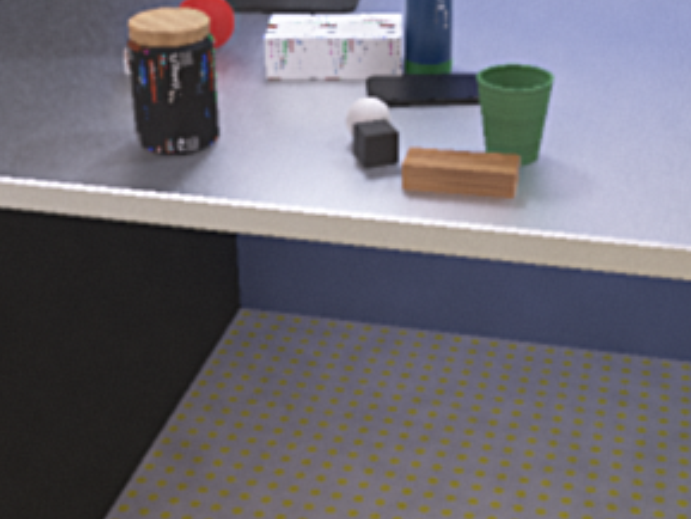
<question>Report the point-to-point distance between the phone @ (424, 89) and the jar @ (173, 82).</question>
<answer>0.283 m</answer>
<question>Report the point-to-point distance between the point at (202, 39) and the cup @ (515, 108).</question>
<answer>0.288 m</answer>
<question>Report the point-to-point distance between the point at (424, 101) and the point at (199, 142).</question>
<answer>0.240 m</answer>
